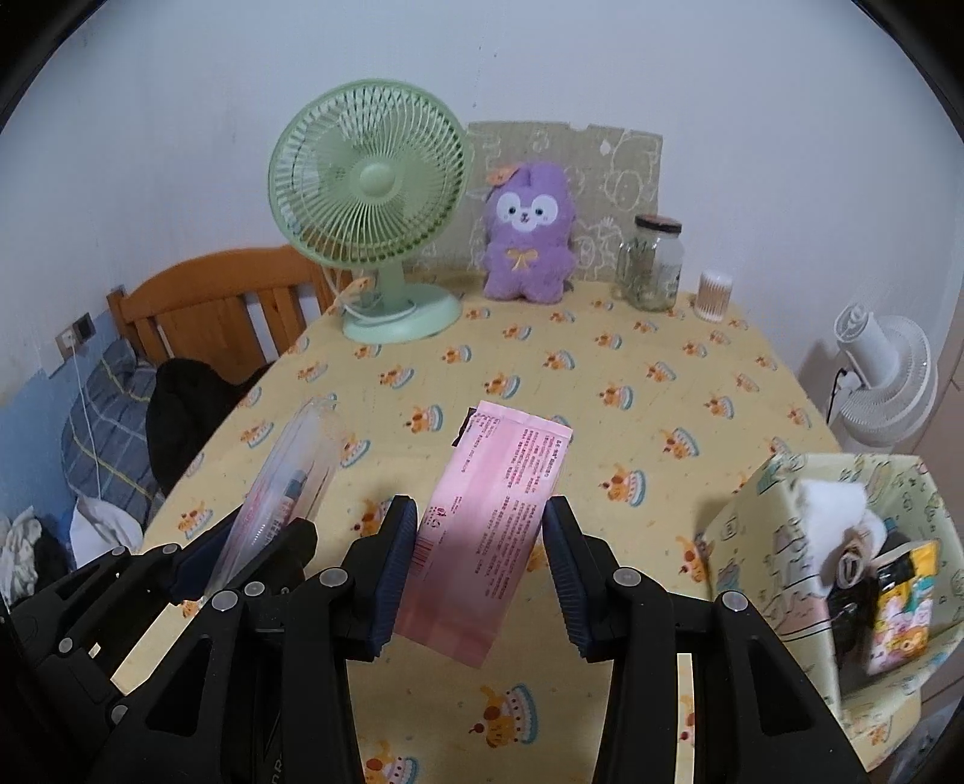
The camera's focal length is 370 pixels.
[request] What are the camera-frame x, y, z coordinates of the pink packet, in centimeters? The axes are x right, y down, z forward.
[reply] 0.4, 3.6, 11.6
